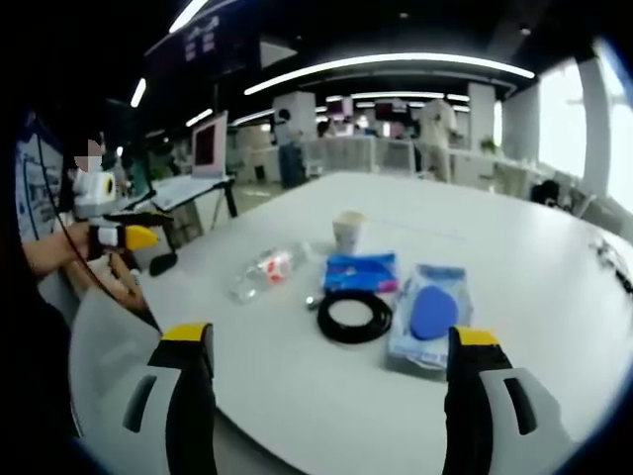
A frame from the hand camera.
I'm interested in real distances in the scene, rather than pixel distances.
[request] Let me check the distance from pixel (215,270) to pixel (401,112). Tell me briefly.
[reply] Estimated: 339.7 cm.
[request] How far does pixel (185,198) lie from the point of view of this shot? Answer in a sentence.
[reply] I'd estimate 54.6 cm.
[request] Give an estimate of the distance between pixel (378,372) and pixel (469,173). Tell me briefly.
[reply] Close to 313.3 cm.
[request] Is pixel (215,270) nearer to the camera than pixel (349,388), or the other way round? Answer in a sentence.
[reply] Pretty sure it's pixel (349,388).
[request] how far pixel (210,213) from pixel (185,198)
Tell me briefly.
[reply] Approximately 140.5 cm.
[request] Guess how far pixel (401,112) is from the lens. Tell me briefly.
[reply] 274.4 cm.
